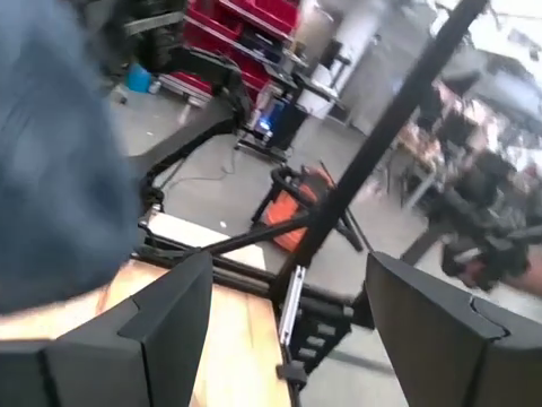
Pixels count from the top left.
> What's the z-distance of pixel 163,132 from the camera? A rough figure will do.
About 3.62 meters.
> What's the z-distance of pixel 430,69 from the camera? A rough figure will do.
About 0.59 meters.
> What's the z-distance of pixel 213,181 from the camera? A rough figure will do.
About 3.39 meters.
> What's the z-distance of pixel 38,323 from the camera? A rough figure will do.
About 0.50 meters.
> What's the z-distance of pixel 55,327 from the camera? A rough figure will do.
About 0.51 meters.
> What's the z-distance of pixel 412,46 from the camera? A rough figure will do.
About 4.70 meters.
